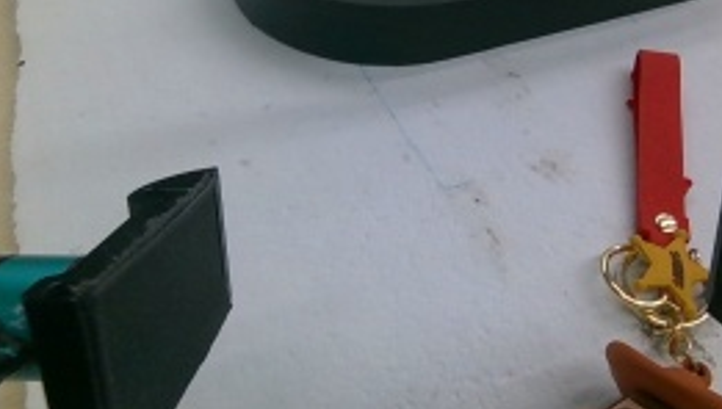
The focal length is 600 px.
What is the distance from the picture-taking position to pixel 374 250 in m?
0.201

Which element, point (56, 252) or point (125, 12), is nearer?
point (56, 252)

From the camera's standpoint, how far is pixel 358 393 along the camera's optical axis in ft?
0.561

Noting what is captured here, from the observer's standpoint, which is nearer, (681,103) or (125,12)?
(681,103)

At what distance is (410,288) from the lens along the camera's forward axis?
19.2 cm

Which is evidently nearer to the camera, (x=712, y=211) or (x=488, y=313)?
(x=488, y=313)

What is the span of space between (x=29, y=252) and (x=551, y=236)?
0.172 metres

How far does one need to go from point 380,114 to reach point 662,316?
127 millimetres

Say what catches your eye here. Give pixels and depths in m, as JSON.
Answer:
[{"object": "black oval tray", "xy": [488, 17], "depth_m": 0.254}, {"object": "red strap", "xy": [656, 139], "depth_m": 0.221}, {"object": "gold star charm", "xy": [670, 263], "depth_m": 0.185}]

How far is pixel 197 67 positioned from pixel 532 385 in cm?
18.4

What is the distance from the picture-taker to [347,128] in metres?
0.236

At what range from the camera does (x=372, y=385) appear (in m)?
0.172

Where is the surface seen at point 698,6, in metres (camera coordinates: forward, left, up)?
(0.298, -0.178, 0.105)

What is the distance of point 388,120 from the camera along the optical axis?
240 millimetres

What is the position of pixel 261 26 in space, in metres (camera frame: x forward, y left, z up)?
(0.272, 0.045, 0.081)

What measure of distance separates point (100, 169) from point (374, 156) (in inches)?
3.86

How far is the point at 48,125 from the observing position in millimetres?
236

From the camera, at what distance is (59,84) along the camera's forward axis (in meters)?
0.251
